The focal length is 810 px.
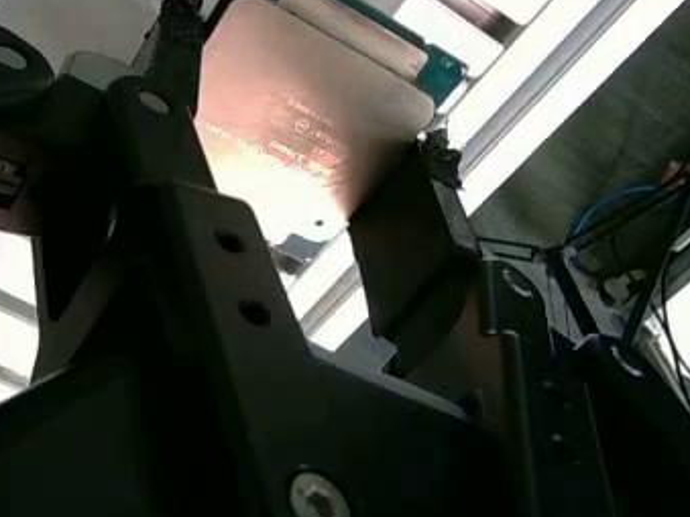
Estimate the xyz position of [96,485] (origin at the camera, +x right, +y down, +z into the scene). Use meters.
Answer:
(-0.020, 0.019, 0.066)

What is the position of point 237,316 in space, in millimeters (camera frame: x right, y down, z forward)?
(-10, 6, 79)

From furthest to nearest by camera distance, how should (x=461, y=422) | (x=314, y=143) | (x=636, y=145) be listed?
(x=636, y=145) > (x=314, y=143) > (x=461, y=422)

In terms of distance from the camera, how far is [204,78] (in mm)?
139

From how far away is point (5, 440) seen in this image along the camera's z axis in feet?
0.213

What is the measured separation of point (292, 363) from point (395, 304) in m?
0.060

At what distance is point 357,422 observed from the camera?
84 mm

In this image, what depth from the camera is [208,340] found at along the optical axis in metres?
0.074

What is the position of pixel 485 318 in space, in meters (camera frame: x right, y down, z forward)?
(0.018, 0.008, 0.111)

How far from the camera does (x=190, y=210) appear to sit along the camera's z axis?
8.7 centimetres

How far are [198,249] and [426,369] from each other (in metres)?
0.047

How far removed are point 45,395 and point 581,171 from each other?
4.461ft

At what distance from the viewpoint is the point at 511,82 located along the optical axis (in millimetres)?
280

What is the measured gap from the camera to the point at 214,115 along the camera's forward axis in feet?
0.466

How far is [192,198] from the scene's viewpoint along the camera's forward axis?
89 mm

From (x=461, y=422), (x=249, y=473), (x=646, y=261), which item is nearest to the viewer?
(x=249, y=473)

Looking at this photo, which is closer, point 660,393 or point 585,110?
point 660,393

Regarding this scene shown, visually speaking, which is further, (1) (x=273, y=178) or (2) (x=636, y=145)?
(2) (x=636, y=145)

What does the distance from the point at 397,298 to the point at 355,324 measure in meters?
0.204

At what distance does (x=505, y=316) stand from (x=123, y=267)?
5.1cm

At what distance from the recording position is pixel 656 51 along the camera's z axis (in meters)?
1.229

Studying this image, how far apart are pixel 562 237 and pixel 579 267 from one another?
57mm

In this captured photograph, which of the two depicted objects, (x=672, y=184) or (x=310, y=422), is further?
(x=672, y=184)
